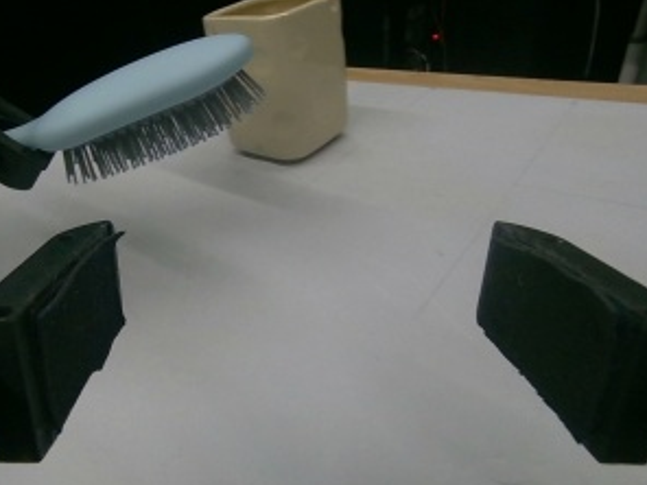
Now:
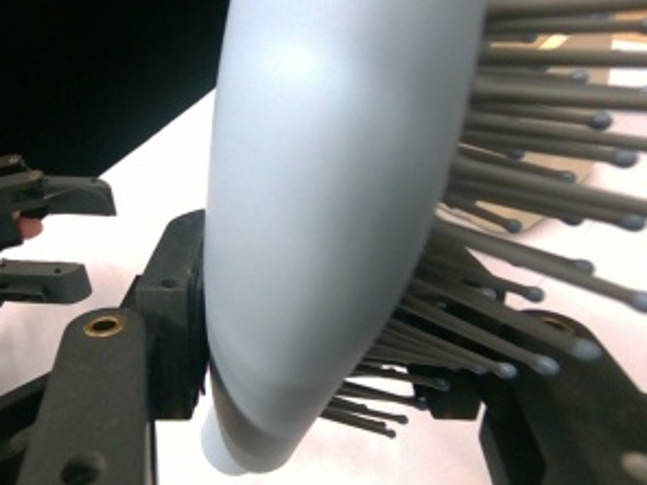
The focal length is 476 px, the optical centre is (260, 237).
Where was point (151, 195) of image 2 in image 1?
hidden
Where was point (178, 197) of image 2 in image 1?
hidden
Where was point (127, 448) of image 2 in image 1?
on the gripper
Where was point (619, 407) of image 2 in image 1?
on the gripper
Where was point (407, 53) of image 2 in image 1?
out of view
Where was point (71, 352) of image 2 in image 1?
on the gripper
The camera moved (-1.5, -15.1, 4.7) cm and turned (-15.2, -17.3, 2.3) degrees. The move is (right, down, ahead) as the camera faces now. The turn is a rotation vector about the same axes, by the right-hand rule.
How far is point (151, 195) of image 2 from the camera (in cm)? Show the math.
Same point in image 1: hidden, so can't triangulate
Depth by eye ≈ 43.7 cm
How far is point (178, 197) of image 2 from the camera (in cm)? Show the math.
Same point in image 1: hidden, so can't triangulate
Depth by eye ≈ 41.7 cm
